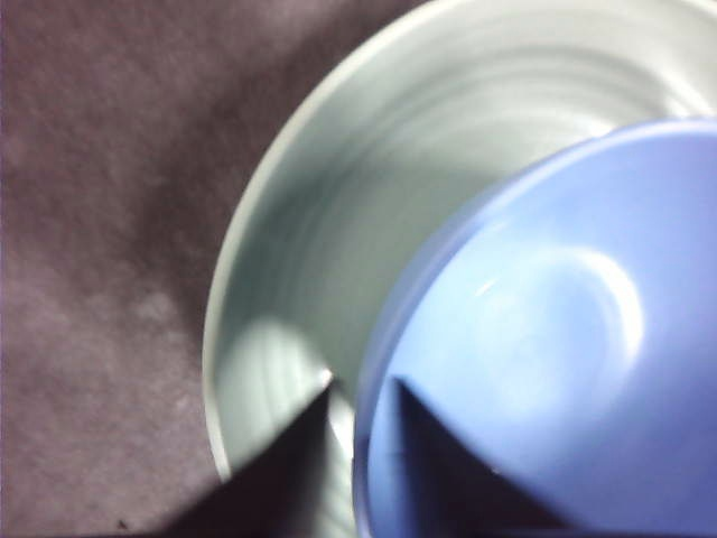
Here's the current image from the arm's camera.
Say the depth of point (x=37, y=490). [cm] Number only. 14.7
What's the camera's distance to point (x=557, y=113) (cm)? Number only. 15.2
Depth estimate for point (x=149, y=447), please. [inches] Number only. 5.9
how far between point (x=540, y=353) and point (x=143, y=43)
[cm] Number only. 14.8
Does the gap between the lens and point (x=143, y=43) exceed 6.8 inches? Nope
